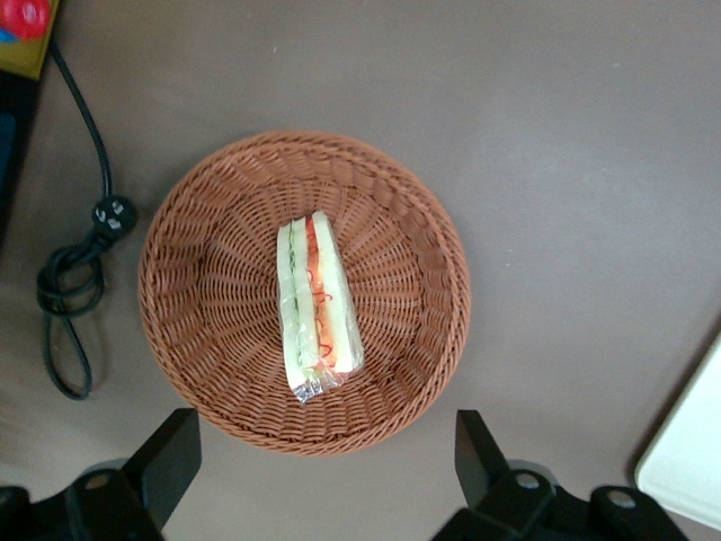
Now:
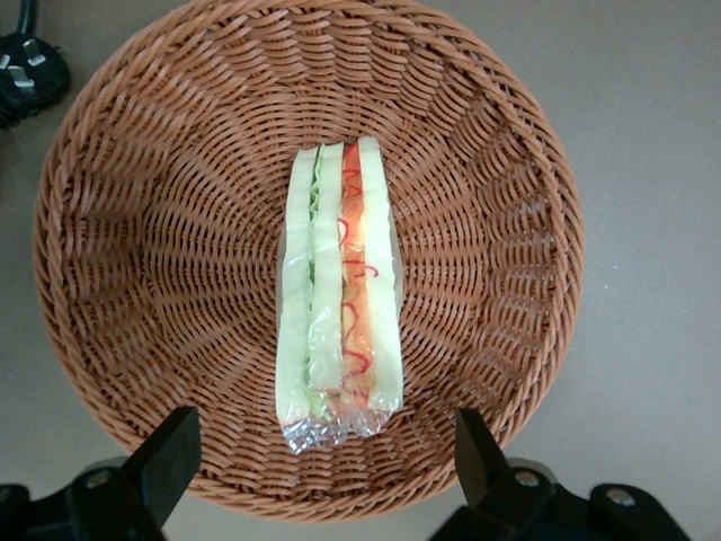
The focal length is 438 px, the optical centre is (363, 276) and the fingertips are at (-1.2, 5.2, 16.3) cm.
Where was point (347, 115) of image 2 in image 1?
[305, 197]
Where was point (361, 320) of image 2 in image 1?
[324, 327]
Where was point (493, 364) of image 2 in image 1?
[434, 333]
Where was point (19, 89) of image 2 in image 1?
[113, 229]
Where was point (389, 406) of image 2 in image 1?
[346, 369]
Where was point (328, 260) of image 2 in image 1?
[304, 296]
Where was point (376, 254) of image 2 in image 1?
[330, 286]
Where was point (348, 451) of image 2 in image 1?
[335, 409]
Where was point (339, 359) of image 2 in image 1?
[314, 350]
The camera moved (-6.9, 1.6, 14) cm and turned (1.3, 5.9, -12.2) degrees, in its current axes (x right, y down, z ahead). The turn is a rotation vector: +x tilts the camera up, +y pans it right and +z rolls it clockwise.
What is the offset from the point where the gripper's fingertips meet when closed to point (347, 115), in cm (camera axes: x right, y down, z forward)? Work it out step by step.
Match in image 1: (305, 197)
Lens distortion: small
With the camera's turn undone = (305, 197) rotated by (-1.3, -5.9, 12.2) degrees = (276, 190)
Disparity in y = 190 - 115 = 75 px
Pixels from centre = 190 - 276 = -86 px
Depth = (focal length · move down - pixels from centre · move ahead) / disparity = (438 · 1.6 - (-86) · 14) / 75 = (700.8 - (-1204)) / 75 = 1904.8 / 75 = 25.4 cm
Right of the camera = (x - centre x) · depth / focal length = (347 - 363) · 25.4 / 438 = -0.9 cm
Down from the camera = (y - centre y) · depth / focal length = (115 - 276) · 25.4 / 438 = -9.3 cm
Offset = (right, down, depth) - fingertips = (-0.9, -9.3, 25.4) - (-1.2, 5.2, 16.3) = (0.3, -14.5, 9.1) cm
Is that point where the fingertips would close? no
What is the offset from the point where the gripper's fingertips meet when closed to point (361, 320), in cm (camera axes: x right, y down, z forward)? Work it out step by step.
Match in image 1: (324, 327)
Lens distortion: small
With the camera's turn undone = (324, 327) rotated by (-1.3, -5.9, 12.2) degrees = (267, 323)
Disparity in x = 267 - 361 = -94 px
Pixels from centre = 267 - 363 = -96 px
Depth = (focal length · move right - pixels from centre · move ahead) / disparity = (438 · (-6.9) - (-96) · 14) / (-94) = (-3022.2 - (-1344)) / (-94) = -1678.2 / (-94) = 17.9 cm
Right of the camera = (x - centre x) · depth / focal length = (361 - 363) · 17.9 / 438 = -0.1 cm
Down from the camera = (y - centre y) · depth / focal length = (320 - 276) · 17.9 / 438 = 1.8 cm
Offset = (right, down, depth) - fingertips = (-0.1, 1.8, 17.9) - (-1.2, 5.2, 16.3) = (1.1, -3.4, 1.6) cm
Is that point where the fingertips would close? no
